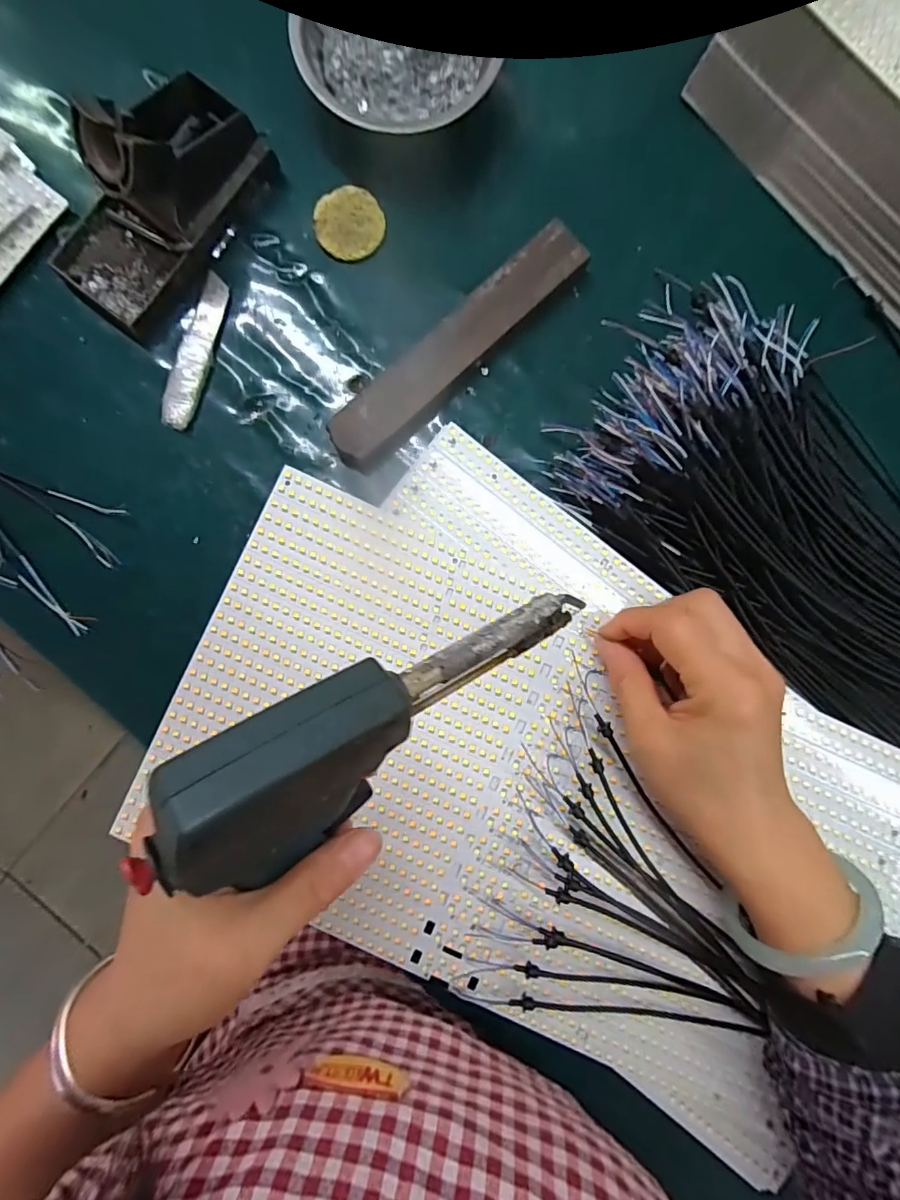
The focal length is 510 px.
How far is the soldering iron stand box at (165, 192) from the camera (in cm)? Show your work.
Endpoints: (213, 88), (71, 289)
True size ≈ 14.8 cm
Apparent size = √((213 − 71)² + (289 − 88)²) = 246 px
Distance from the camera = focal length × true size / apparent size = 510 × 14.8 / 246 = 30.7 cm
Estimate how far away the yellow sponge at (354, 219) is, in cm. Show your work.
Endpoints: (349, 184), (349, 263)
True size ≈ 5.2 cm
Apparent size = 263 − 184 = 79 px
Distance from the camera = focal length × true size / apparent size = 510 × 5.2 / 79 = 33.6 cm
